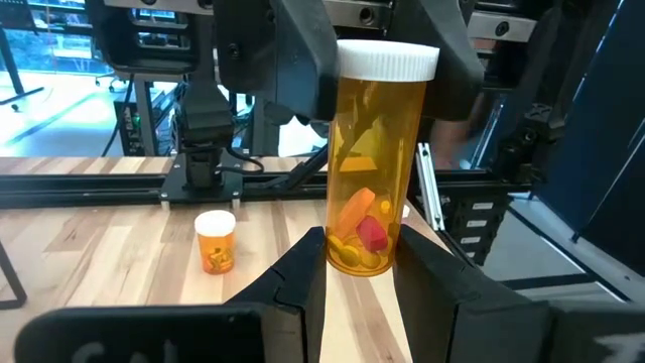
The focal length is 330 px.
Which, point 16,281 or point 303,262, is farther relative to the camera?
point 16,281

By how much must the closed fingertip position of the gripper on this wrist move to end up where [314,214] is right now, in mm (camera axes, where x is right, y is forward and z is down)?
(-28, 426, 30)

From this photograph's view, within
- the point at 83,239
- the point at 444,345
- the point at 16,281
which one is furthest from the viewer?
the point at 83,239

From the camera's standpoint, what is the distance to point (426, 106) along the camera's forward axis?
0.093 meters

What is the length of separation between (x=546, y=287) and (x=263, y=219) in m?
1.778

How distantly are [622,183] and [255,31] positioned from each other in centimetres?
251.1

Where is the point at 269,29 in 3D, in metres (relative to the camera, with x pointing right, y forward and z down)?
(-0.020, 0.113, -0.054)

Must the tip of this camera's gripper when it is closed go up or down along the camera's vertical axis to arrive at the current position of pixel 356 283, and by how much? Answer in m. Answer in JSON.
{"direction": "down", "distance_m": 0.104}

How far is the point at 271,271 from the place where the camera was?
0.239 ft

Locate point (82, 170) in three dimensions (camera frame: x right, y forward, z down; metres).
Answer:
(-0.440, 0.583, -0.025)

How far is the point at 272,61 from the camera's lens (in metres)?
0.107

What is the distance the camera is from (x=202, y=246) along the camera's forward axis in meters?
0.383

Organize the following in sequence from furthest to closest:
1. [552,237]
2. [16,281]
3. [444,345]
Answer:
[552,237], [16,281], [444,345]

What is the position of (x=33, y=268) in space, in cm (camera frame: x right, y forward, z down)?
(-34.0, 37.6, 9.8)

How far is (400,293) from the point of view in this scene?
0.302 feet

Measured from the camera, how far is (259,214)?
521mm

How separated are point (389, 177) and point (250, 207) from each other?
18.68 inches

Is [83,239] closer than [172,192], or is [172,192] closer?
[83,239]

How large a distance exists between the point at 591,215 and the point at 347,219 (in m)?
2.631

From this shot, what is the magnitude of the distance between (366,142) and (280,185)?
0.494m

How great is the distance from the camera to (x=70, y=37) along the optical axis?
332.4 cm

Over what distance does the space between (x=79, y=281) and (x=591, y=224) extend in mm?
2627

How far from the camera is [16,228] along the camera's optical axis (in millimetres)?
435

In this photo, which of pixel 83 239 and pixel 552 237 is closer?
pixel 83 239

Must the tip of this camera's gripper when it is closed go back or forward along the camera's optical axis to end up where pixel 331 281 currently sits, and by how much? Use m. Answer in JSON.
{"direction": "forward", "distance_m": 0.295}

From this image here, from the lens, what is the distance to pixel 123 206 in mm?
504

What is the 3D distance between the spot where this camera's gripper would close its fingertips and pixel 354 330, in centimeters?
27.1
